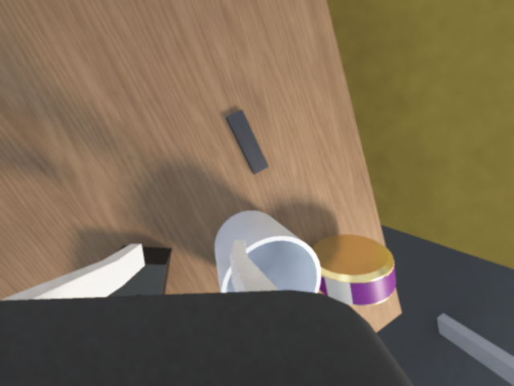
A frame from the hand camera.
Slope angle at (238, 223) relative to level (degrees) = 90
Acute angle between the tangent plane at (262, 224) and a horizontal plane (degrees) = 90
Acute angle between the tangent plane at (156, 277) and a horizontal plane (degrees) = 0
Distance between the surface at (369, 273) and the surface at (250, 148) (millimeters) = 166
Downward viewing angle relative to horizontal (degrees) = 71
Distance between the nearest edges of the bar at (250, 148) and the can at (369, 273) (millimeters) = 115
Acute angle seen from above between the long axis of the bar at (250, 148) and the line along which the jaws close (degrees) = 65
